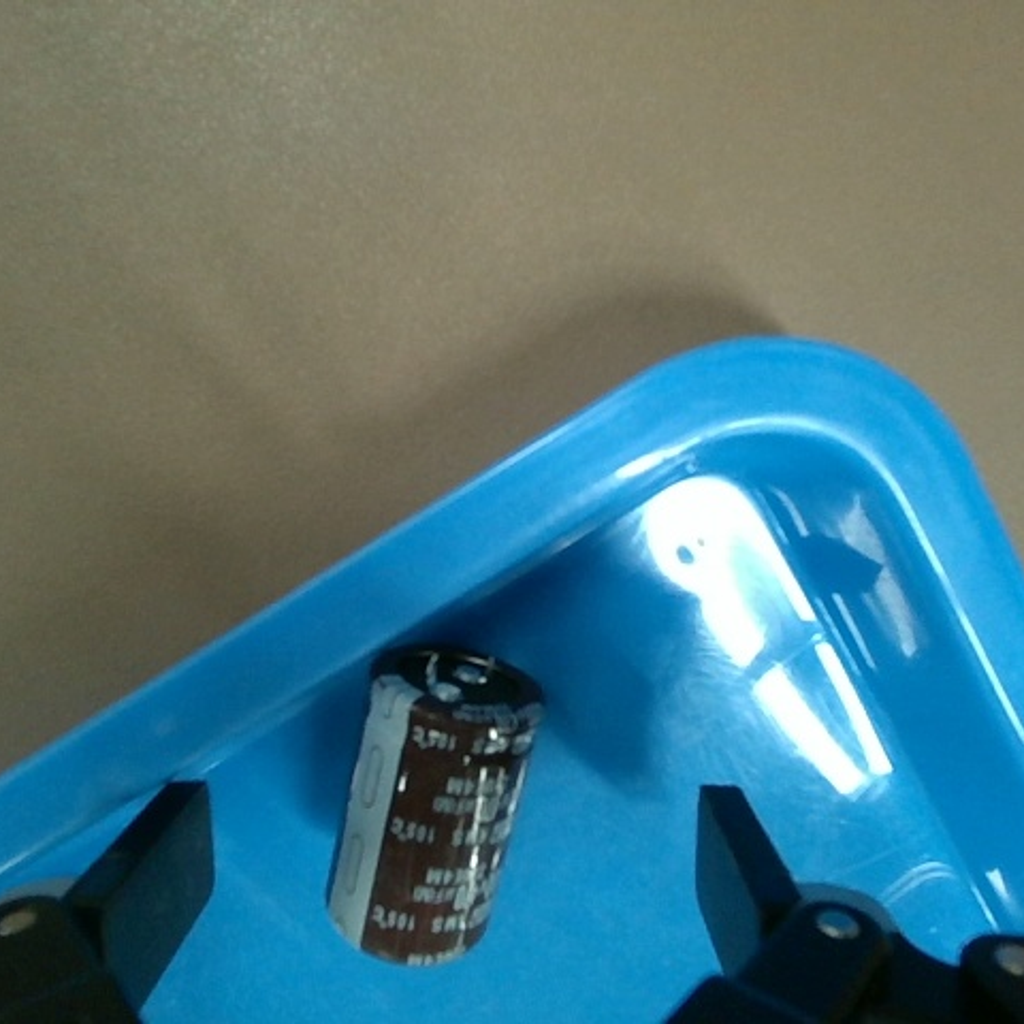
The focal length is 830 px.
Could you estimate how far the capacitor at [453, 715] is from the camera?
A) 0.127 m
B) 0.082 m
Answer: A) 0.127 m
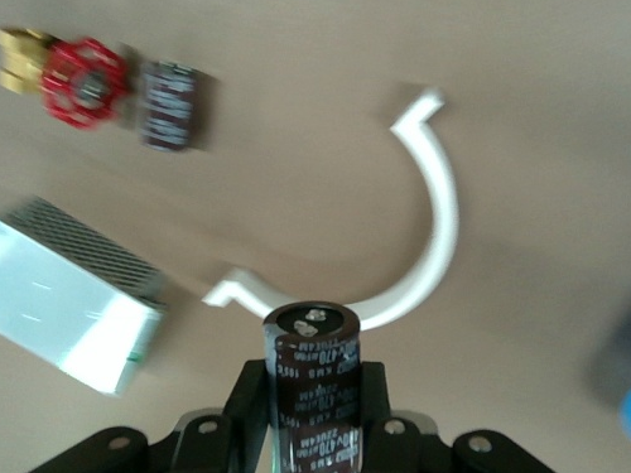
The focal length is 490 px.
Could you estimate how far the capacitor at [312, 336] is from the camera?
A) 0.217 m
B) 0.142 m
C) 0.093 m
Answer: B) 0.142 m
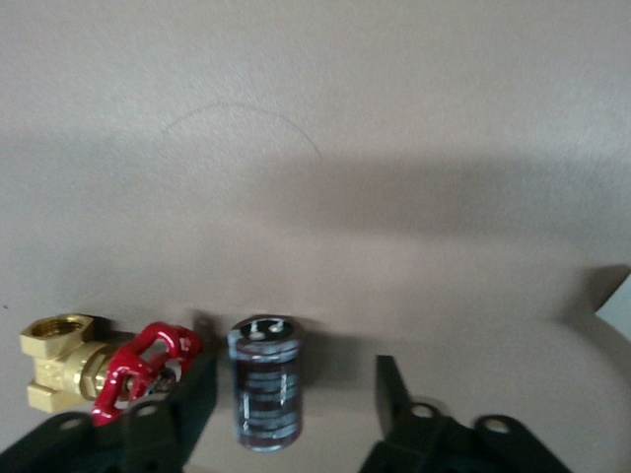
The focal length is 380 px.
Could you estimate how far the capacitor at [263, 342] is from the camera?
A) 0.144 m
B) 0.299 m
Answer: A) 0.144 m
